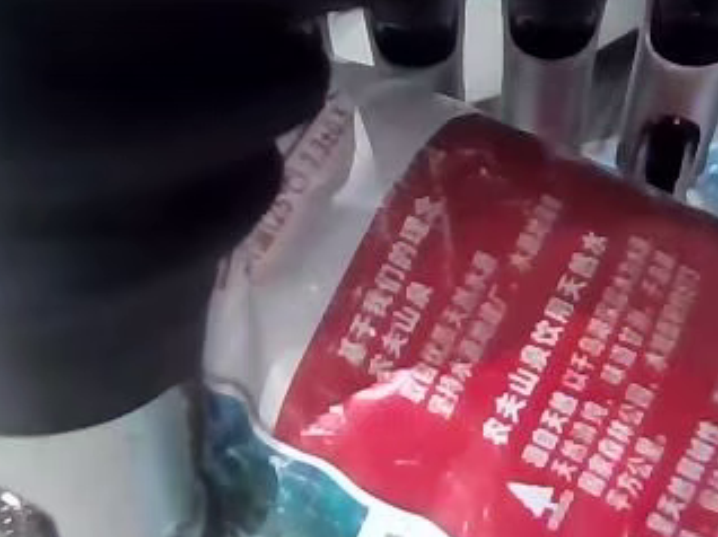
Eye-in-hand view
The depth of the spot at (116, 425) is 7 cm.
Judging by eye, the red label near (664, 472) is 7 cm from the camera.
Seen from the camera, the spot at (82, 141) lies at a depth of 5 cm.
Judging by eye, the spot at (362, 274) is 8 cm from the camera.
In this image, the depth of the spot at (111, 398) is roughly 7 cm.
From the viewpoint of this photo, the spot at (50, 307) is 6 cm away.
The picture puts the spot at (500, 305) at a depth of 8 cm.
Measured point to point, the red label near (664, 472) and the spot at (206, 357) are 5 cm apart.
